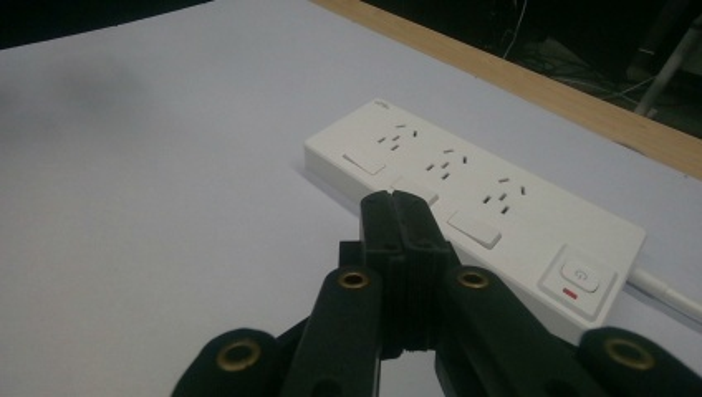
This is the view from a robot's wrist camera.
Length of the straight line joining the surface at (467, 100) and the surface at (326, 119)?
14 cm
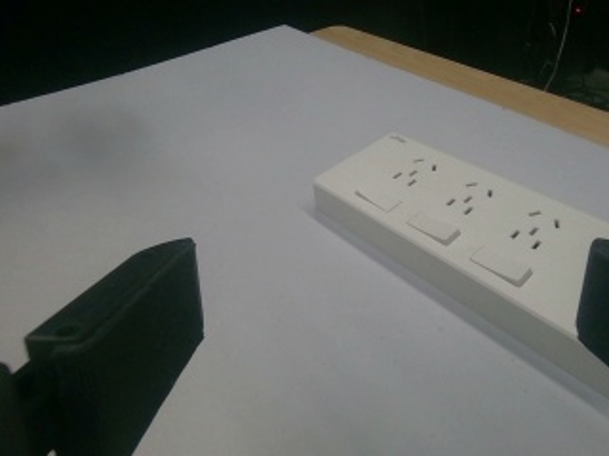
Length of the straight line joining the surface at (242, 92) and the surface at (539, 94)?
33 cm
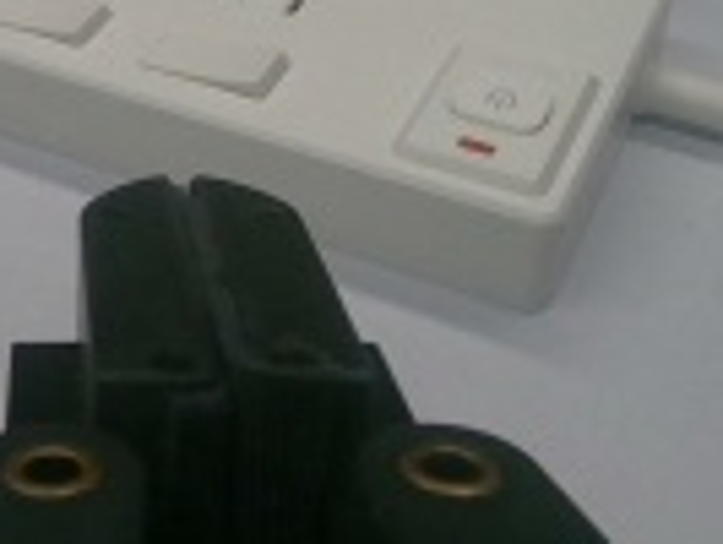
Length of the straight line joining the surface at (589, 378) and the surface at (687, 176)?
6 cm
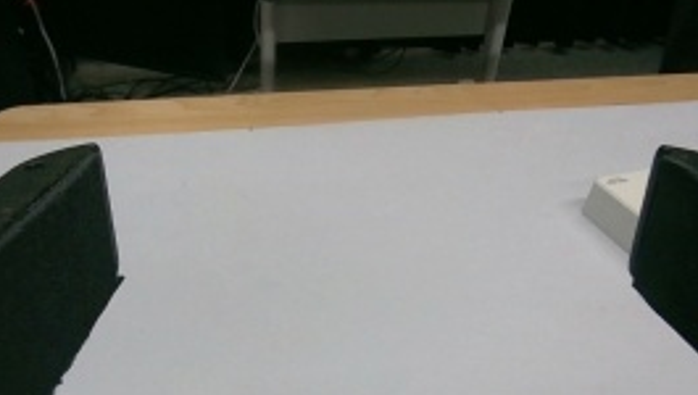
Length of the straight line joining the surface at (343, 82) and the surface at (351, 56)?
30 cm
